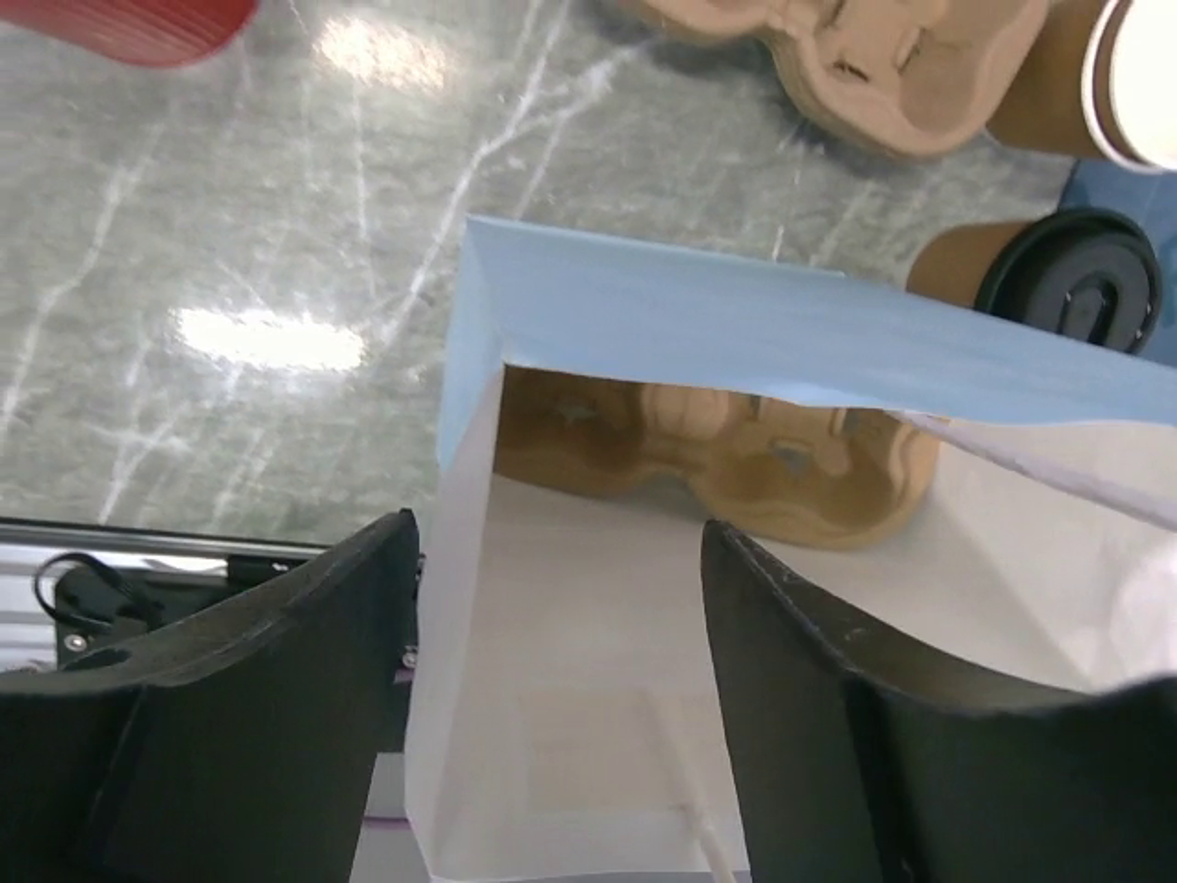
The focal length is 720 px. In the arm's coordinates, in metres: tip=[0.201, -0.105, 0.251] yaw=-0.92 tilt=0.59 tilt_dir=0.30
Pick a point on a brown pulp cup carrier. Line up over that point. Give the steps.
Brown pulp cup carrier: at (905, 78)
Going straight down, the gripper lands at: (475, 331)
Gap right in the picture ≈ 0.210 m
Gap up in the picture ≈ 0.123 m
Picture right, in the arm's axes = (cos(yaw), sin(yaw)) = (cos(-0.92), sin(-0.92)) = (0.606, -0.796)
Picture up, in the arm's axes = (-sin(yaw), cos(yaw)) = (0.796, 0.606)
Move = gap right · picture right + gap up · picture up = 0.210 · (0.606, -0.796) + 0.123 · (0.796, 0.606) = (0.225, -0.093) m
Goal = tip + move = (0.201, -0.105) + (0.225, -0.093) = (0.426, -0.198) m
Length of the move = √(0.225² + (-0.093)²) = 0.243 m
Lined up before moving (within 0.02 m)? 0.243 ≥ 0.02, so no
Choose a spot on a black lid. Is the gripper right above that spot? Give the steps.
Black lid: at (1076, 276)
Going straight down, the gripper lands at: (475, 331)
Gap right in the picture ≈ 0.256 m
Gap up in the picture ≈ 0.035 m
Picture right, in the arm's axes = (cos(yaw), sin(yaw)) = (cos(-0.92), sin(-0.92)) = (0.606, -0.796)
Picture up, in the arm's axes = (-sin(yaw), cos(yaw)) = (0.796, 0.606)
Move = gap right · picture right + gap up · picture up = 0.256 · (0.606, -0.796) + 0.035 · (0.796, 0.606) = (0.183, -0.183) m
Goal = tip + move = (0.201, -0.105) + (0.183, -0.183) = (0.384, -0.288) m
Length of the move = √(0.183² + (-0.183)²) = 0.259 m
Lined up (within 0.02 m)? 0.259 ≥ 0.02, so no
